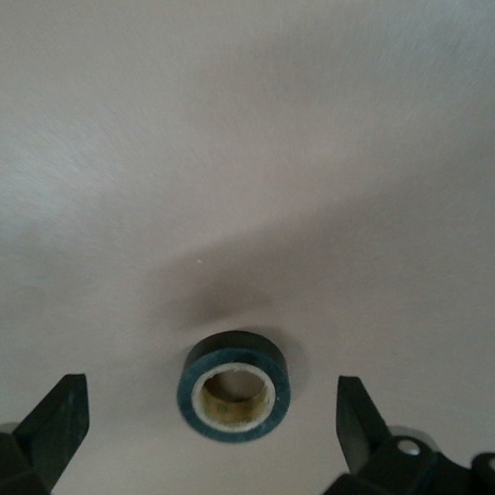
Compute the depth of the dark tape roll at x=232, y=386 in camera coordinates. Answer in centimetres. -> Around 21.5 centimetres.
Is the closest approach of the TCP's axis to the dark tape roll at x=232, y=386 within 2.7 centimetres? Reply YES or NO. -> YES
